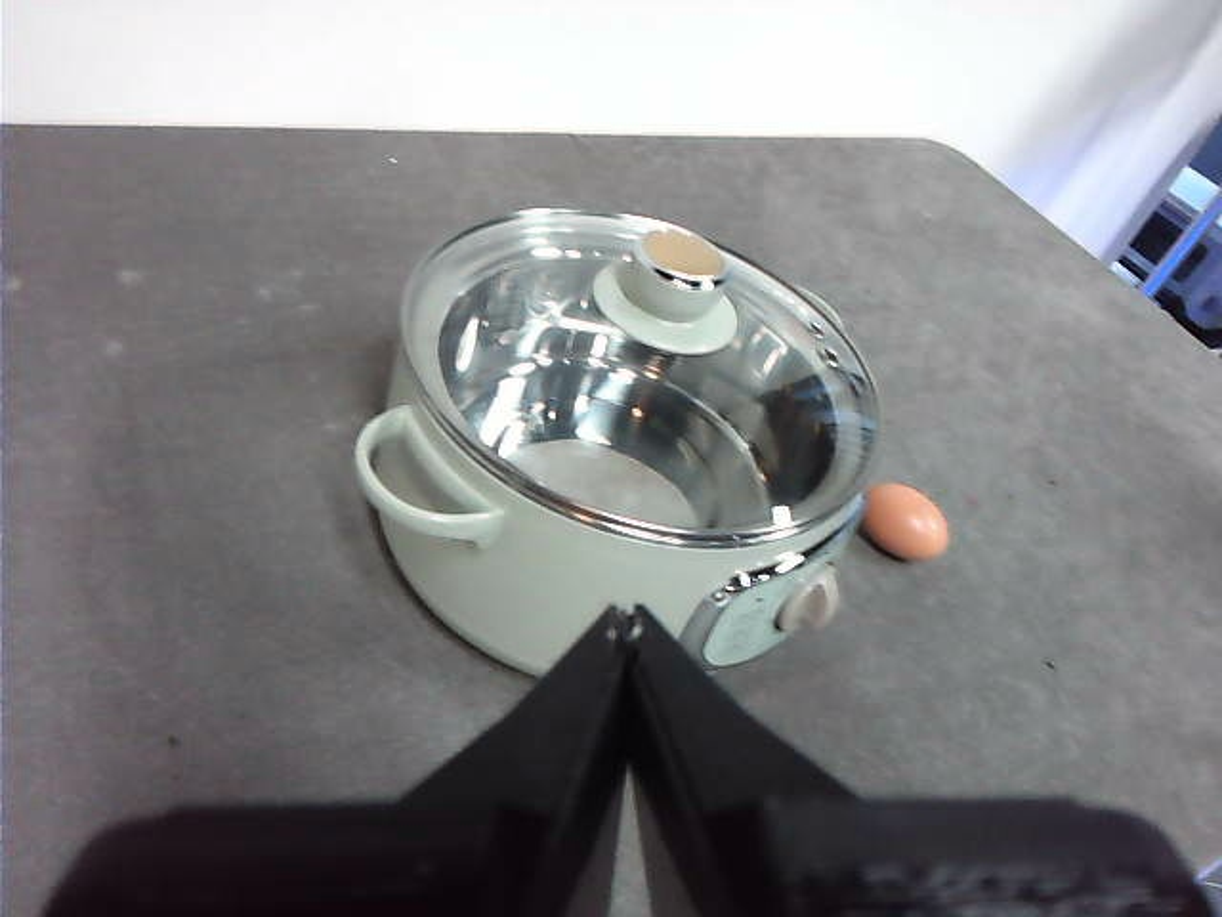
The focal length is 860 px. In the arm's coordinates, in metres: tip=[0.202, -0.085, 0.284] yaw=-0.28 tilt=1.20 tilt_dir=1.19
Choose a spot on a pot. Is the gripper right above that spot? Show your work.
Pot: at (571, 556)
Going straight down, the gripper lands: below the picture
Offset right in the picture ≈ 0.017 m
Offset up in the picture ≈ 0.152 m
Picture right, in the arm's axes = (cos(yaw), sin(yaw)) = (cos(-0.28), sin(-0.28)) = (0.961, -0.276)
Picture up, in the arm's axes = (-sin(yaw), cos(yaw)) = (0.276, 0.961)
Move = offset right × picture right + offset up × picture up = 0.017 × (0.961, -0.276) + 0.152 × (0.276, 0.961) = (0.058, 0.141) m
Goal = tip + move = (0.202, -0.085) + (0.058, 0.141) = (0.260, 0.056) m
Length of the move = √(0.058² + 0.141²) = 0.152 m
Lined up (within 0.02 m)? 0.152 ≥ 0.02, so no
